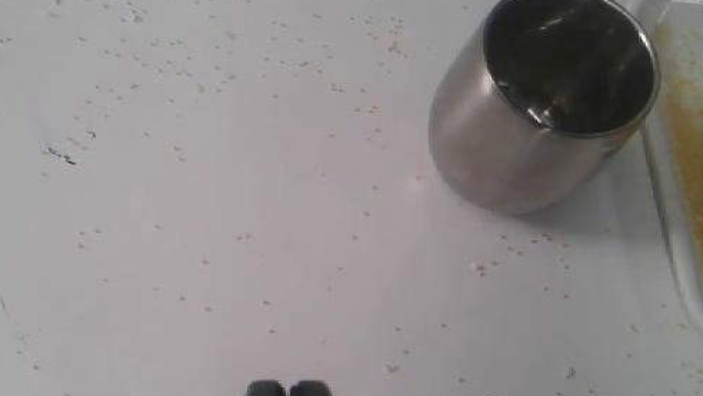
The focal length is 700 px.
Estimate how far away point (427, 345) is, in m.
0.28
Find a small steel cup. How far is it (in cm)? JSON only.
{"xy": [553, 83], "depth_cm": 29.5}
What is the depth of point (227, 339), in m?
0.28
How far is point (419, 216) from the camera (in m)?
0.31
